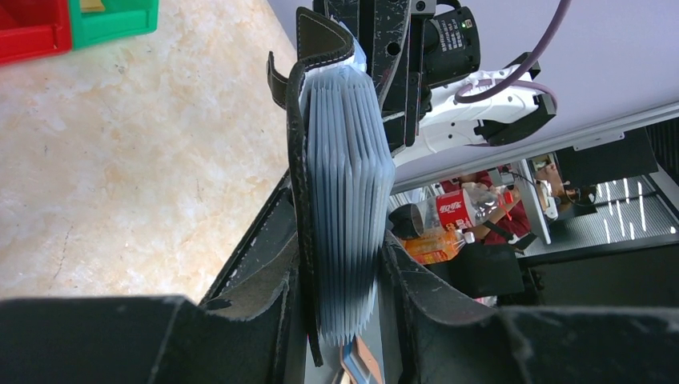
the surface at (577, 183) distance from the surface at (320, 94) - 110.0 centimeters
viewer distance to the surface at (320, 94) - 11.6 centimeters
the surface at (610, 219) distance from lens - 465.1 centimeters
